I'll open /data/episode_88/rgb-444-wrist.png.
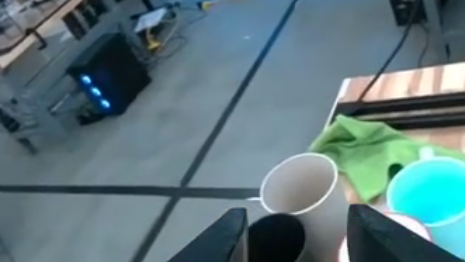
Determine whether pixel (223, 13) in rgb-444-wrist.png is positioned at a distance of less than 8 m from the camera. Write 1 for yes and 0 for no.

1

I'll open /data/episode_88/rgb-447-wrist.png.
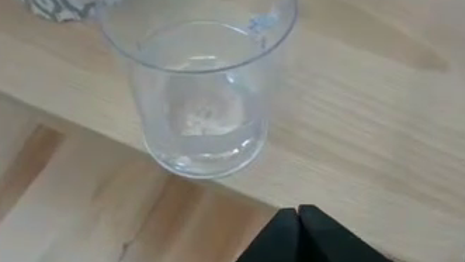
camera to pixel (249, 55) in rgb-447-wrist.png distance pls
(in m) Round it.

0.3

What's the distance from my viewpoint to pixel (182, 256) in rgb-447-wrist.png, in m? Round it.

0.4

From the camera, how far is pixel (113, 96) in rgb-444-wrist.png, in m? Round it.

3.7

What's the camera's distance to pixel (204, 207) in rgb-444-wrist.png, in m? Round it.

2.3

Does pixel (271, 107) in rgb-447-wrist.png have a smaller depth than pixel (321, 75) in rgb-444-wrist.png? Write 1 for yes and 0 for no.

1

